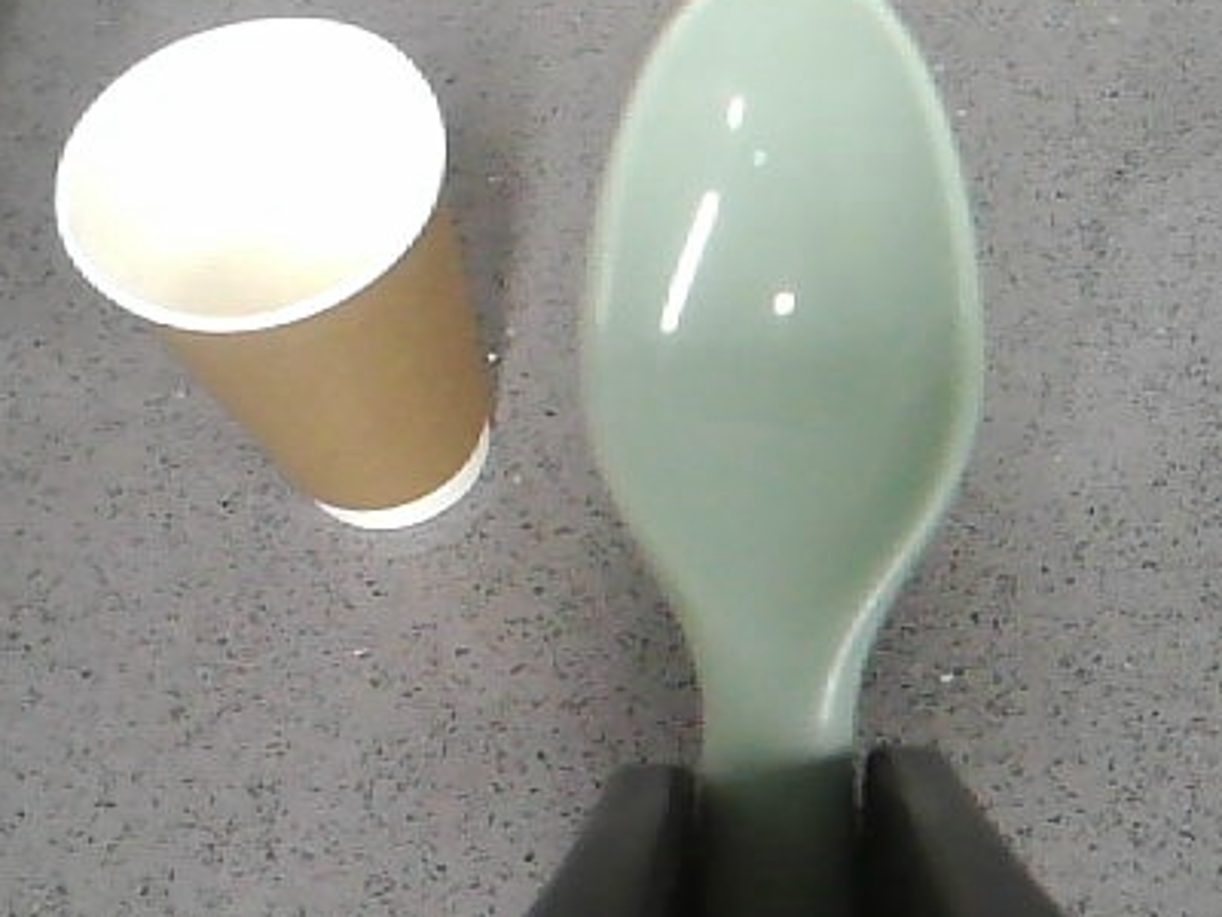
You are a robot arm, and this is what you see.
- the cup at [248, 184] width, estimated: 83 mm
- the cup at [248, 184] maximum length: 131 mm
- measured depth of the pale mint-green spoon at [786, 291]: 158 mm
